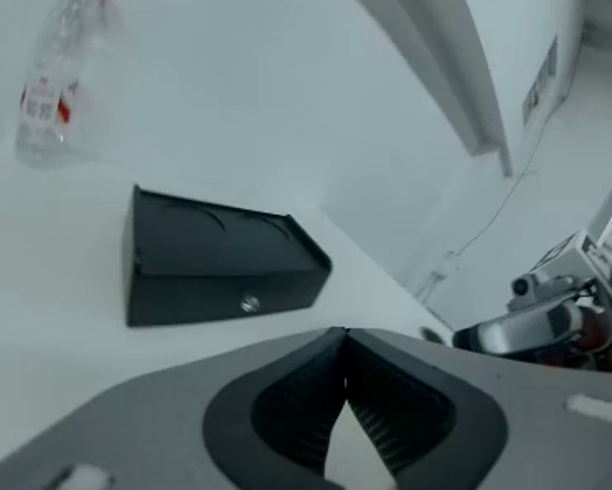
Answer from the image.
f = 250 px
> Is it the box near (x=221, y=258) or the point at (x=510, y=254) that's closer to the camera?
The box near (x=221, y=258).
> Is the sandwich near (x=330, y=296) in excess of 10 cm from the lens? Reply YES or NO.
No sandwich in view, so I can't say.
